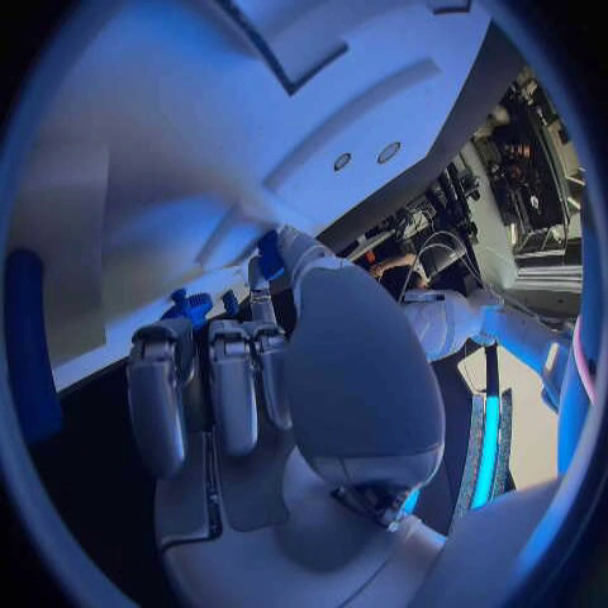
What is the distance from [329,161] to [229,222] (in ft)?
0.219

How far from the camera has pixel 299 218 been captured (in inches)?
5.59

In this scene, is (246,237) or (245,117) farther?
(246,237)

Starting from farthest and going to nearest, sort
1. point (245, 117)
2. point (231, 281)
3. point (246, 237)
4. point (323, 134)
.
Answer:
point (231, 281) > point (246, 237) > point (323, 134) > point (245, 117)

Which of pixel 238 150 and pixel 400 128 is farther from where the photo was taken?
pixel 400 128

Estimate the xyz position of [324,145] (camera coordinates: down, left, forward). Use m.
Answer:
(-0.066, -0.013, 0.074)

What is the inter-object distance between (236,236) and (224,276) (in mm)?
74

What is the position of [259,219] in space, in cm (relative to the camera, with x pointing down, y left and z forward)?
(-4.5, 2.8, 10.9)

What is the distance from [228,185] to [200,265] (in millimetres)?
64

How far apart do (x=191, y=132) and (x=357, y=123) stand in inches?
3.06

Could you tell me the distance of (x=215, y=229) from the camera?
0.094 m

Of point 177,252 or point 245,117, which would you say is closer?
point 245,117

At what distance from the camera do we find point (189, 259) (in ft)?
0.324

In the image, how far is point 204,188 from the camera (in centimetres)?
6.3

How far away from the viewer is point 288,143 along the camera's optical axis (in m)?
0.068

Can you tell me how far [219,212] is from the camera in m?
0.082

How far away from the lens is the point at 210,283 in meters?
0.159

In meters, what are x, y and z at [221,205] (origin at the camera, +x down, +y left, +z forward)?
(-0.041, 0.041, 0.079)

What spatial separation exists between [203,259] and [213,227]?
0.025 meters

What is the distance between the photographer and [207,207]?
73mm

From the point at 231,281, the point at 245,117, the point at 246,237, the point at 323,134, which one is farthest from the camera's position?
the point at 231,281

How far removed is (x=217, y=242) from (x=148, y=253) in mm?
42

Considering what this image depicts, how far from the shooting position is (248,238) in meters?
0.121
